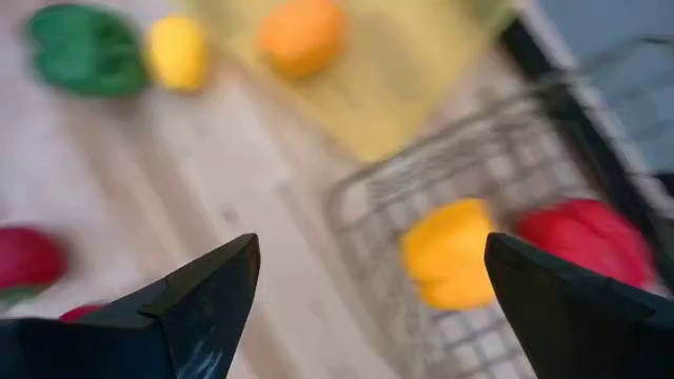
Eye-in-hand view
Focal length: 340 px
Operator: please estimate depth for the yellow pepper near [448, 253]
No need to be exact.
Robot: 25 cm
Operator: How far does the red pepper near [585, 237] lie from the point of view of this shot? No need to be exact.
Robot: 24 cm
Operator: From the red pepper near [585, 237], how far is the yellow pepper near [448, 253]? No need to be exact.
Robot: 9 cm
Operator: distance camera the point at [99, 130]
No need to be exact.
Robot: 34 cm
